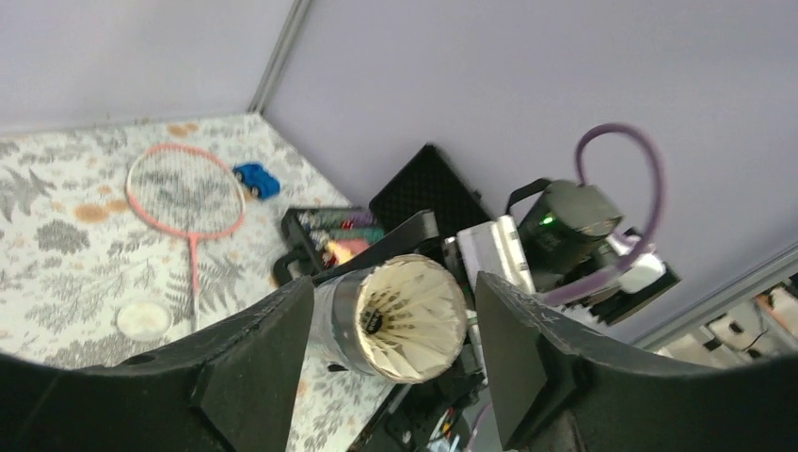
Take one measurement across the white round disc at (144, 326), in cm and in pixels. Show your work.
True size ≈ 5.7 cm
Edge pixels: (144, 301), (144, 341)
Size in pixels = 341 − 301 = 40 px
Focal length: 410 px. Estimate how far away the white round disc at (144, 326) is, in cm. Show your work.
Depth = focal length × true size / size in pixels = 410 × 5.7 / 40 = 58.4 cm
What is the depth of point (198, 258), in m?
0.660
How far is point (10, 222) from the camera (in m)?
0.537
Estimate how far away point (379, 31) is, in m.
0.858
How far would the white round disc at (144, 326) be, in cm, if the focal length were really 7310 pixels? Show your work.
Depth = focal length × true size / size in pixels = 7310 × 5.7 / 40 = 1041.7 cm
